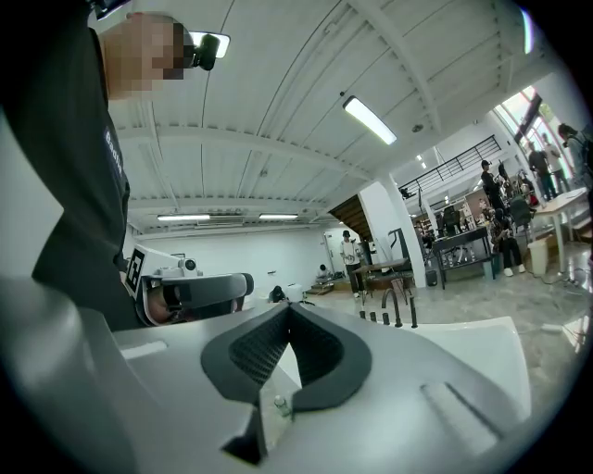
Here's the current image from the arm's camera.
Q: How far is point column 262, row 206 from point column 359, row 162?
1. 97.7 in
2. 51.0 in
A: 1
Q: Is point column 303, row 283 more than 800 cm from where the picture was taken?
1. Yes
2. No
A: 2
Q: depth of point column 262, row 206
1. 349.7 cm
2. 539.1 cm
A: 1
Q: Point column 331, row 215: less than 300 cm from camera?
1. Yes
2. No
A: 2
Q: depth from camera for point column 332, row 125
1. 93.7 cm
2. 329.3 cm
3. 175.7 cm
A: 3
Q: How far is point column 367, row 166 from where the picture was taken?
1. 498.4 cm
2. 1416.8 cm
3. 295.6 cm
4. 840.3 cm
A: 3
